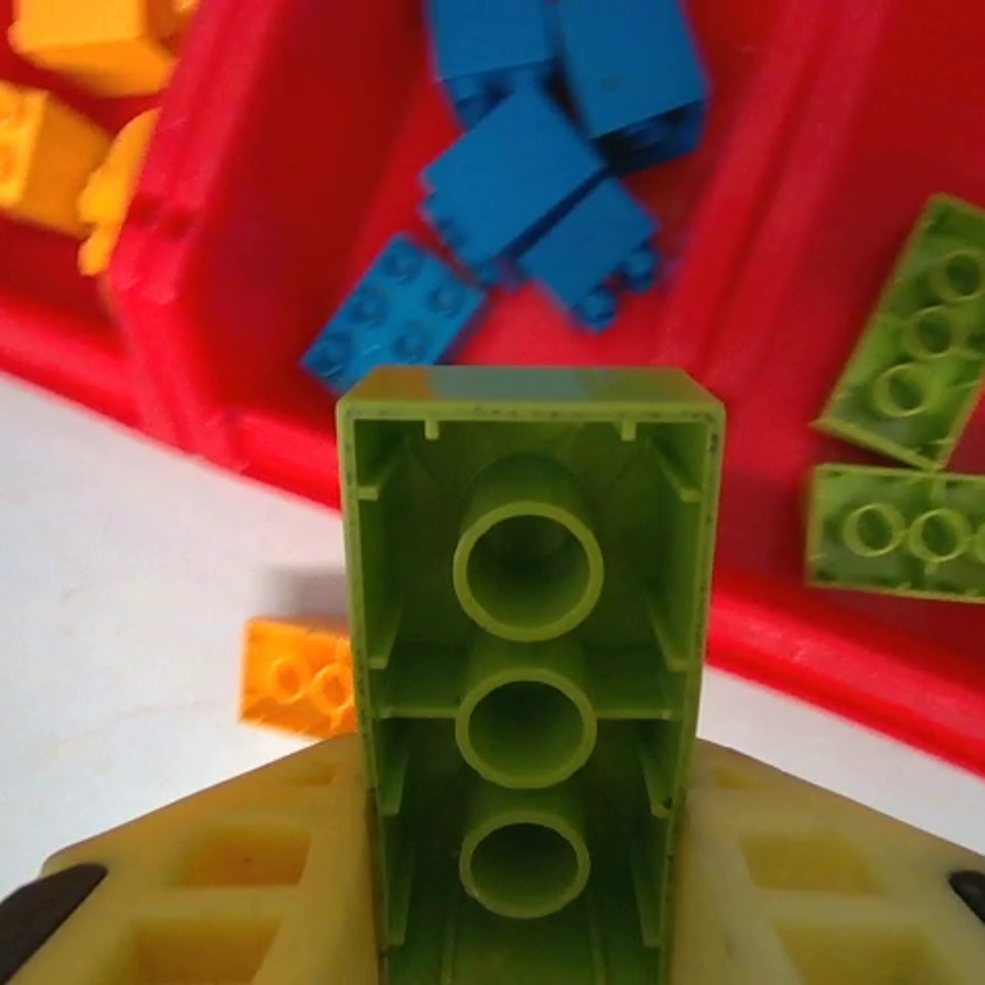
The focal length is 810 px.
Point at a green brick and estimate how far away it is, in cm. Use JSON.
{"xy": [530, 507], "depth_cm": 7.2}
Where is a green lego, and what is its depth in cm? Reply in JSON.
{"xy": [959, 538], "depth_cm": 20.2}
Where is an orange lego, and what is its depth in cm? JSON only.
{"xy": [7, 148], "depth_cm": 22.6}
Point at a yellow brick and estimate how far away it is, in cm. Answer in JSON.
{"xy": [101, 42], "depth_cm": 22.9}
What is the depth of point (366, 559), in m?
0.07
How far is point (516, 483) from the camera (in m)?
0.08
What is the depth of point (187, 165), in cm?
17.6
